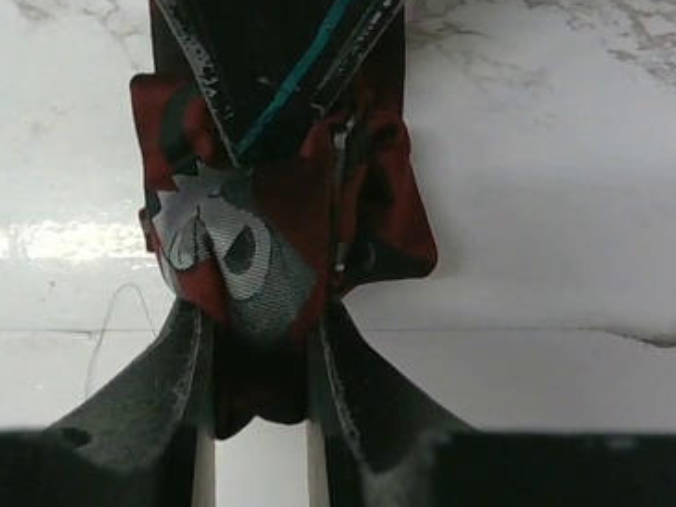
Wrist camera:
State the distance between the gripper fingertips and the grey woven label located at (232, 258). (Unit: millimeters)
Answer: Around 38 millimeters
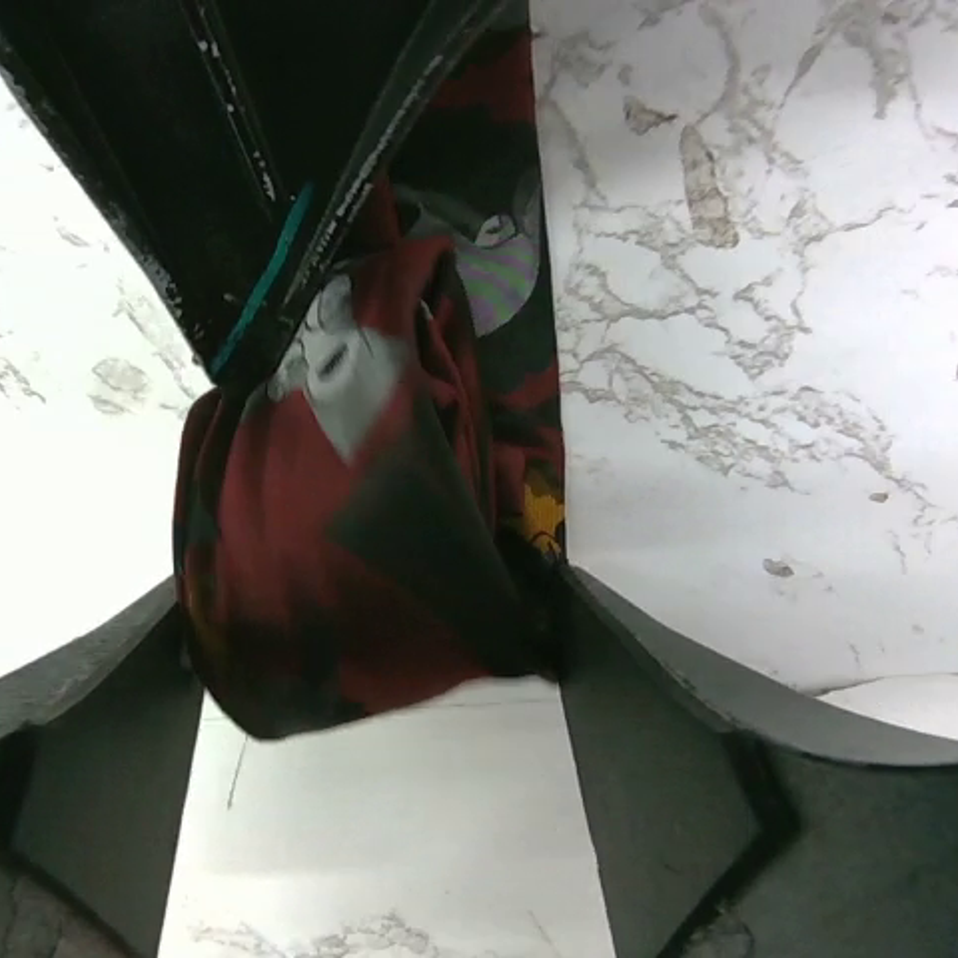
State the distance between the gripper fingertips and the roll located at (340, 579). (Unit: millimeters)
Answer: Around 26 millimeters
